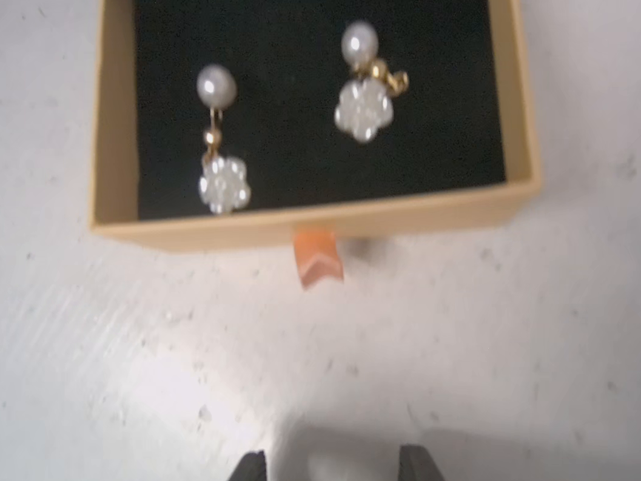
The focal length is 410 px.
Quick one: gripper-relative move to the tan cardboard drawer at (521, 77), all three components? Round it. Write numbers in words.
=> Right by four centimetres, up by eight centimetres, forward by two centimetres
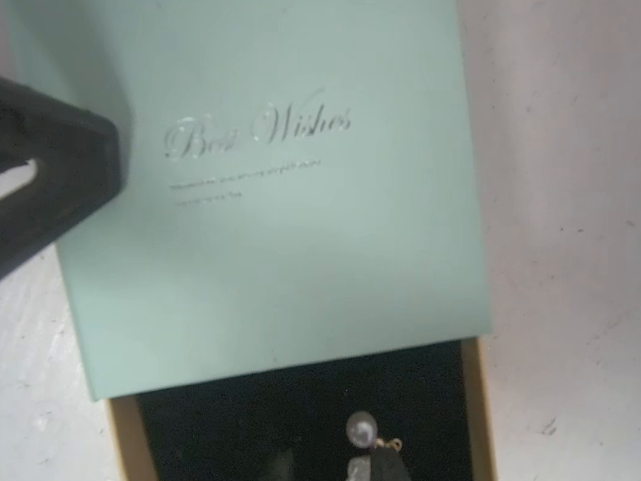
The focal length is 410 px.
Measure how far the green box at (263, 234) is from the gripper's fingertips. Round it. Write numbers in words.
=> Five centimetres
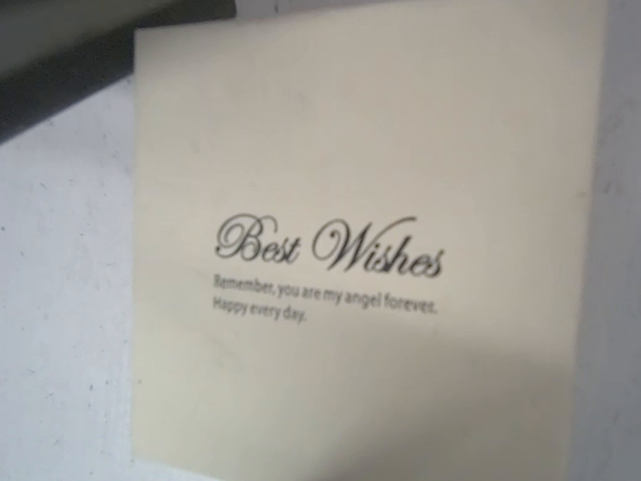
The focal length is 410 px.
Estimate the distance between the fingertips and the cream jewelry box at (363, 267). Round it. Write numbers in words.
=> Five centimetres
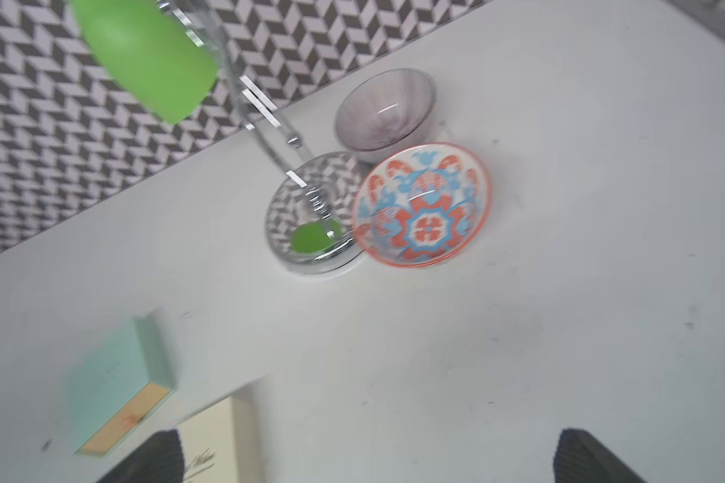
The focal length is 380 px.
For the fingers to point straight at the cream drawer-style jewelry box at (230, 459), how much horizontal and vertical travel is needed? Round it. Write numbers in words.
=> Left by eight centimetres, down by twenty centimetres
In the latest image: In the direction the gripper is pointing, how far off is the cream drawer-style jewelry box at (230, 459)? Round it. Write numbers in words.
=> Twelve centimetres
